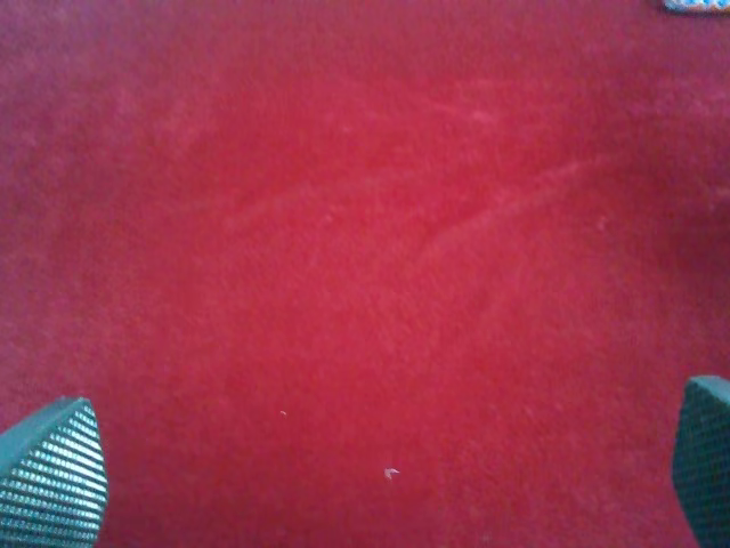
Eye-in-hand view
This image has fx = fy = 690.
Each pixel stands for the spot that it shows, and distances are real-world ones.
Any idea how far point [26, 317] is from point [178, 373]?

~95 mm

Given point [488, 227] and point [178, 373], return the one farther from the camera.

Point [488, 227]

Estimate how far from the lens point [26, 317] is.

~397 mm

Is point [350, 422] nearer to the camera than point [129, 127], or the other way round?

Point [350, 422]

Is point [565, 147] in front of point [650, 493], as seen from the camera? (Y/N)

N

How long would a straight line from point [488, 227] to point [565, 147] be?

~94 mm

